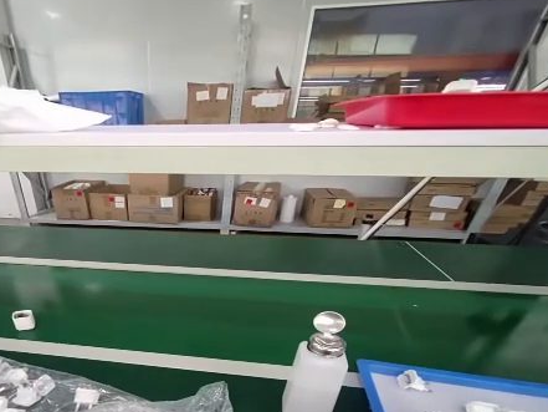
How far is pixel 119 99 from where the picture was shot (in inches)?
122.37

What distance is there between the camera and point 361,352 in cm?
179.5

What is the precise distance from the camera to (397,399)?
1.738 feet

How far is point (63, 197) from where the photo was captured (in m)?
3.263

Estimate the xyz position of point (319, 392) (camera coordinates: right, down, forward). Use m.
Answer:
(0.062, 0.299, 0.453)

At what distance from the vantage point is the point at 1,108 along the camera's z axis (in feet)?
1.457

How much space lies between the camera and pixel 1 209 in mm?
3392

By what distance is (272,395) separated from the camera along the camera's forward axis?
493 mm

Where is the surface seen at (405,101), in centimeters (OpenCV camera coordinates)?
(12.7, -13.6, 52.5)

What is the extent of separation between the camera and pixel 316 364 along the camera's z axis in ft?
1.451

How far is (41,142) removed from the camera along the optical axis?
0.494 meters
